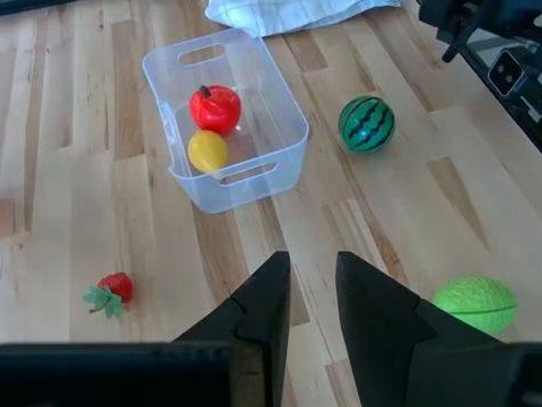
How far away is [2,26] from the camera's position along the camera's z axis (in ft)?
2.038

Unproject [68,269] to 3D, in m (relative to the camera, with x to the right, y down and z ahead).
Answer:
(-0.210, 0.069, 0.386)

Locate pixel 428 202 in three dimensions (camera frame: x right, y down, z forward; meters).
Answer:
(0.171, -0.001, 0.389)

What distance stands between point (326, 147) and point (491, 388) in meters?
0.410

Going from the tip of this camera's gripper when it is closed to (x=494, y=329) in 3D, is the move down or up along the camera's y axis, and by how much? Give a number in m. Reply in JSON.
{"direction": "down", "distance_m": 0.084}

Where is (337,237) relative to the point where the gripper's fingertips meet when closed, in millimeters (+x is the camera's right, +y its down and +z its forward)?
(54, 16, 269)

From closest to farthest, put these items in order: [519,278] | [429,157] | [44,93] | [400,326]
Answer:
[400,326]
[519,278]
[429,157]
[44,93]

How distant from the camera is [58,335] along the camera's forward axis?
352 mm

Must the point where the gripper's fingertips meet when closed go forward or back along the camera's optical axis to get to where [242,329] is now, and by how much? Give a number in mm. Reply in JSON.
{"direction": "back", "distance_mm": 47}

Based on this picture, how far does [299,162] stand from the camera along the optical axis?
1.215 ft

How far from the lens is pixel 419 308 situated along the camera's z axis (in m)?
0.070

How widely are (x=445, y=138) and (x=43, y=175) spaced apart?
48.8 centimetres

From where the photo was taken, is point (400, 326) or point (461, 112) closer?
point (400, 326)

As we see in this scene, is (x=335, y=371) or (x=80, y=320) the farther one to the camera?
(x=80, y=320)

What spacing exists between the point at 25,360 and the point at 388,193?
1.298 ft

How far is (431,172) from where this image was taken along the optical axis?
408 mm

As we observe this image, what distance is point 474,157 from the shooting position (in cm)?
41.4

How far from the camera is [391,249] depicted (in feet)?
1.203

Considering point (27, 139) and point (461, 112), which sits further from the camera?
point (27, 139)

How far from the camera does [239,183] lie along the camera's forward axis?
1.197 ft

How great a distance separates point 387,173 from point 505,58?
0.216 m

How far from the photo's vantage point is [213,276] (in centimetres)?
36.8

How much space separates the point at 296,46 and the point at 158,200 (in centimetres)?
30.3

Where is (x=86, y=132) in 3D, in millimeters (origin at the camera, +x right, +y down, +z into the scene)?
(-239, -91, 483)

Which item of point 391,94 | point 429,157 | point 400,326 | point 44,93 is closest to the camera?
point 400,326

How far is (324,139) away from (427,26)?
0.268 meters

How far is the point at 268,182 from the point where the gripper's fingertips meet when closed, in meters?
0.279
